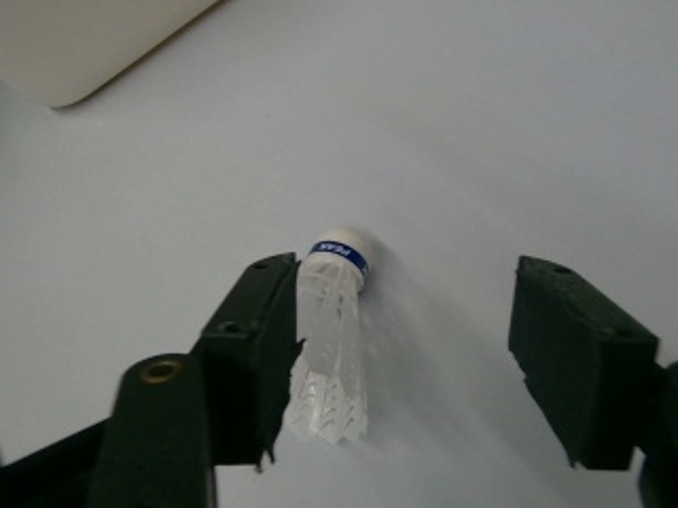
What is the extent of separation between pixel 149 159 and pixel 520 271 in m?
0.238

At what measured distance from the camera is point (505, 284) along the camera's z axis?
0.578ft

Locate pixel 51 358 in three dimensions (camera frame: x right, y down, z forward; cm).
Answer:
(-13.6, 5.0, 22.2)

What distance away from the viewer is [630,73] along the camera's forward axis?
0.209m

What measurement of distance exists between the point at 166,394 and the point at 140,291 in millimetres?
177

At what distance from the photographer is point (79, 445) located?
0.066 metres

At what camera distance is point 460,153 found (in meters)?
0.212

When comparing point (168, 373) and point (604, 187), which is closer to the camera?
point (168, 373)

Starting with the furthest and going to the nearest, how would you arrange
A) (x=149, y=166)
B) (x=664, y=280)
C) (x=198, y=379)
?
(x=149, y=166), (x=664, y=280), (x=198, y=379)

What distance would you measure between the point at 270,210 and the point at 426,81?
0.353ft

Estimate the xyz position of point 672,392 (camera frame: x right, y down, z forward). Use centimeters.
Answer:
(4.7, 2.0, 6.3)

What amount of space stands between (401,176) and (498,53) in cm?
9.2

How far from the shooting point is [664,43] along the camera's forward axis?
0.212 metres

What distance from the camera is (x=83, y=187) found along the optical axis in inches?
10.86

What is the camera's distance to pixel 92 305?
230 mm

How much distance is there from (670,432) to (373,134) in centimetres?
19.4

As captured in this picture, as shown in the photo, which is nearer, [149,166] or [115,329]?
[115,329]

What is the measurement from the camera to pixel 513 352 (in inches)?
4.02

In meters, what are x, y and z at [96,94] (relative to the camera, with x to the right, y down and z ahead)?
(-0.166, -0.110, 0.321)

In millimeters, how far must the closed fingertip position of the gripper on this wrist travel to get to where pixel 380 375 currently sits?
72

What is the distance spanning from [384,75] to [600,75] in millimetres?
108

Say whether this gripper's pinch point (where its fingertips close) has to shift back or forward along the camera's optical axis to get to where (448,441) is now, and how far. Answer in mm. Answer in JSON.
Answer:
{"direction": "forward", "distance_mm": 44}

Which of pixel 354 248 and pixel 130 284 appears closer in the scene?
pixel 354 248

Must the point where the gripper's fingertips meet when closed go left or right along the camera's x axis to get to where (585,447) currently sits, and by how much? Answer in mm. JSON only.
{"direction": "right", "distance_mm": 26}

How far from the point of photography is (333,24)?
28.9 centimetres

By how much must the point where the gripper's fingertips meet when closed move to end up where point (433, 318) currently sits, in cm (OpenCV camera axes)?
(2.3, 1.7, 6.6)

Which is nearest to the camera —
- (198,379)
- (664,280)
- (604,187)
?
(198,379)
